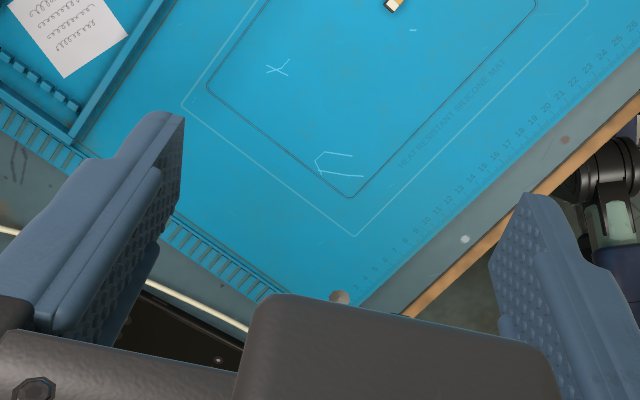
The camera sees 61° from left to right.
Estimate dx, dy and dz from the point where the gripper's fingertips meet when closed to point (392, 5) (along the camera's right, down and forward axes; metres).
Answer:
(0.032, -0.104, 0.139)

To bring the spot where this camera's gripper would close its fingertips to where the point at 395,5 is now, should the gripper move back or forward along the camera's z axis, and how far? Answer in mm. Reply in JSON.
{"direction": "forward", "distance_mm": 139}

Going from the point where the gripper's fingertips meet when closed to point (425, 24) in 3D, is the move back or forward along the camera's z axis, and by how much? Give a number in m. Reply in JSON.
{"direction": "forward", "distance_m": 0.146}

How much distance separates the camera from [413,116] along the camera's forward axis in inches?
12.88

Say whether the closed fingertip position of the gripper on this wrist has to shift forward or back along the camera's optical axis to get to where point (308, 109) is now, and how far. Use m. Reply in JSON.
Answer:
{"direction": "forward", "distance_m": 0.170}

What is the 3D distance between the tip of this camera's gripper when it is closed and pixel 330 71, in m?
0.176

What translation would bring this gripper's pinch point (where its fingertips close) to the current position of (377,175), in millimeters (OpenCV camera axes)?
(29, -14, 187)

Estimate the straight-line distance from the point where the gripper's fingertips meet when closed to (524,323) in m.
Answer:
0.058

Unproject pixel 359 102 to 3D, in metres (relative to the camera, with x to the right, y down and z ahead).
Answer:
(0.023, -0.058, 0.325)

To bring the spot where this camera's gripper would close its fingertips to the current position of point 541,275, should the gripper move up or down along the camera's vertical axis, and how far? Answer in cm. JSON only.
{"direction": "down", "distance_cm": 1.9}

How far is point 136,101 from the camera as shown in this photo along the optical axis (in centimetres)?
33.2

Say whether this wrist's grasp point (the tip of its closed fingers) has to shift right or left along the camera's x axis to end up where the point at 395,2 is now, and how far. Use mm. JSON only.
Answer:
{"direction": "right", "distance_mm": 34}

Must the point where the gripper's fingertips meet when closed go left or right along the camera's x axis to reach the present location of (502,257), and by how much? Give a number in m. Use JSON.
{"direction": "right", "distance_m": 0.044}

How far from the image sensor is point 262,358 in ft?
0.160

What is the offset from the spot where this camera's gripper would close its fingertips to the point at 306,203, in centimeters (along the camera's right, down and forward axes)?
(-1.6, 0.4, 19.8)

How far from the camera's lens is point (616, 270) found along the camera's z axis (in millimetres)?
659

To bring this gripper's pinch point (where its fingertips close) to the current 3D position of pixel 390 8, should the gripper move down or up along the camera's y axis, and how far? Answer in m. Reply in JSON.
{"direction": "up", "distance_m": 0.103}
